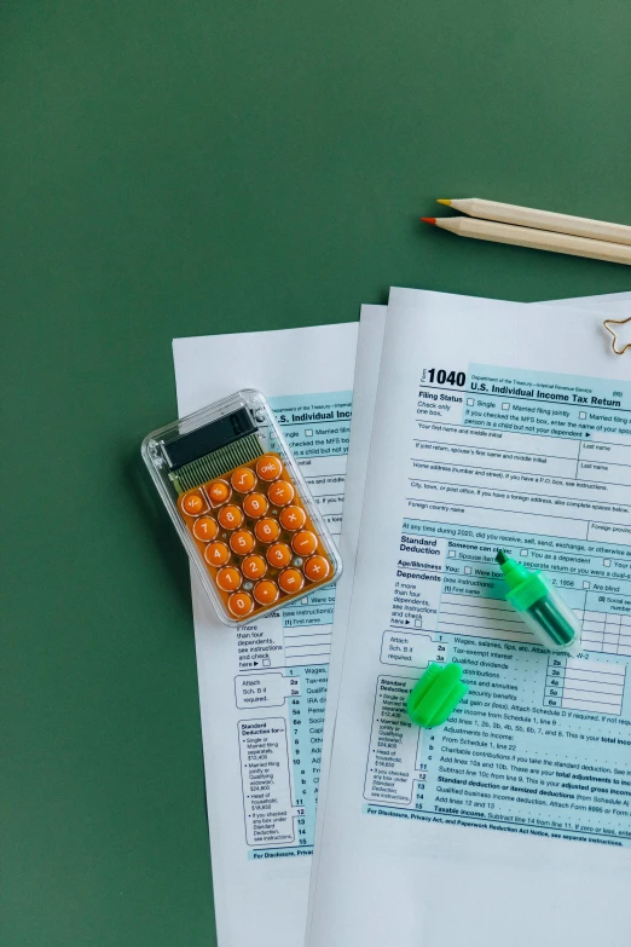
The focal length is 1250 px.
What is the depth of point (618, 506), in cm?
46.7
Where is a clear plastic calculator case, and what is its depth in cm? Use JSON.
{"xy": [241, 508], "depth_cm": 47.2}
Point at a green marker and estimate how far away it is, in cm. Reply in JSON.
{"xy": [540, 606], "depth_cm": 45.8}
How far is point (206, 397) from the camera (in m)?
0.479
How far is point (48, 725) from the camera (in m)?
0.488
